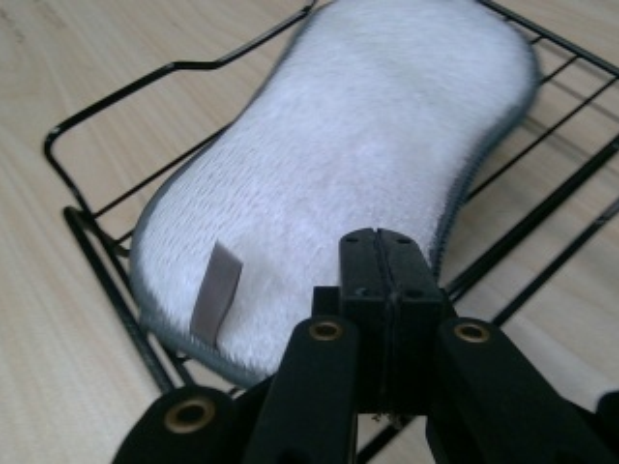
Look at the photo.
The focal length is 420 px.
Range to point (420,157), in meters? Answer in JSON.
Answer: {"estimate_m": 0.139}
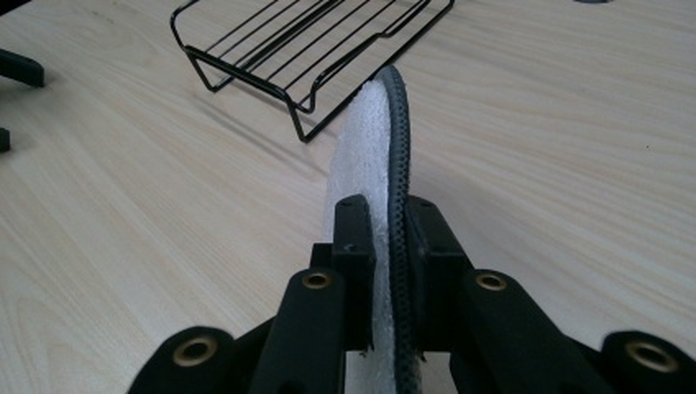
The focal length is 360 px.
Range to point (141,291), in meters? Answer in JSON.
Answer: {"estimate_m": 0.200}
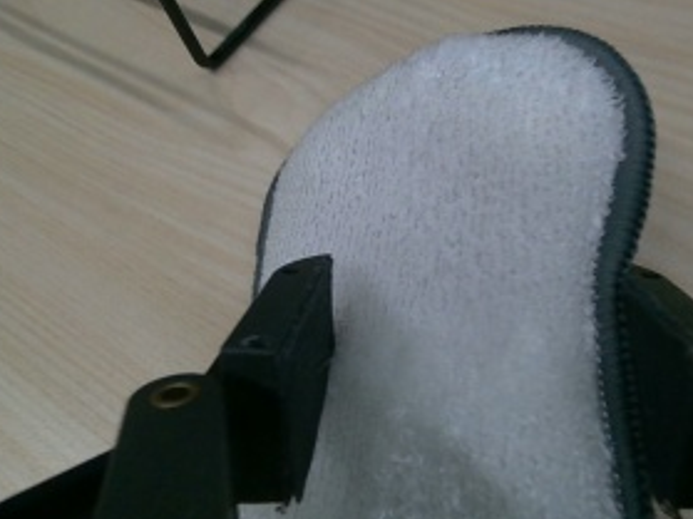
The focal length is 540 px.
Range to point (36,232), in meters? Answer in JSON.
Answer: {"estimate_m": 0.168}
